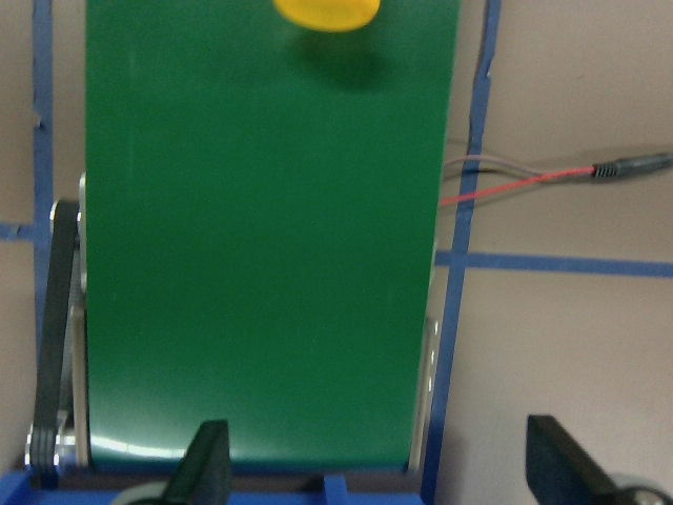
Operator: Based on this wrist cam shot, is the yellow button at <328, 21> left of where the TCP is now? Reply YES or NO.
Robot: YES
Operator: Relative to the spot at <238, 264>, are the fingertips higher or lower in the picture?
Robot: lower
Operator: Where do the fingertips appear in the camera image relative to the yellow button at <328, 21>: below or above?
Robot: below
